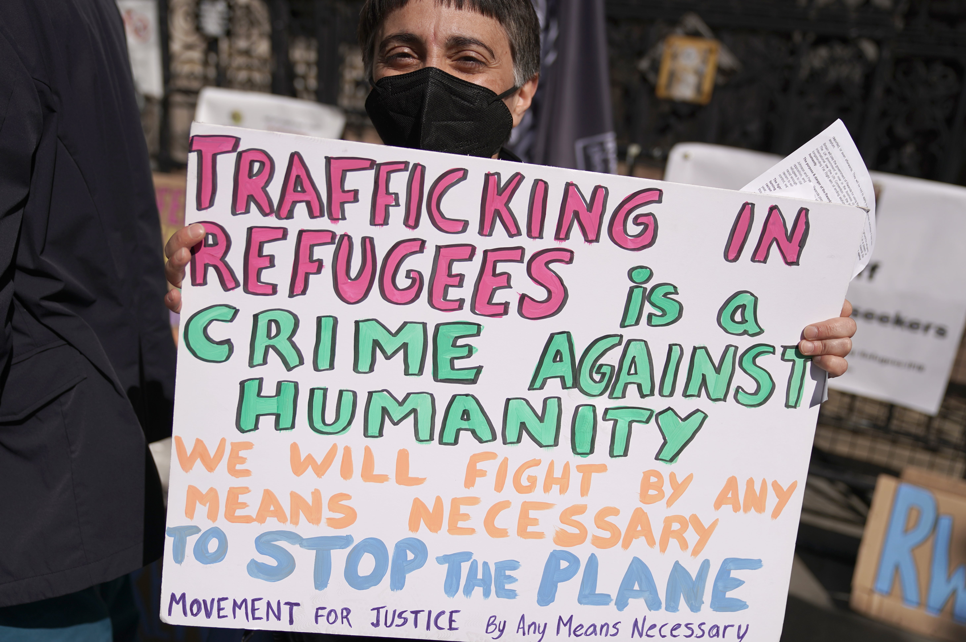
sensor-to-black face mask at (438, 113) distance - 74.1 centimetres
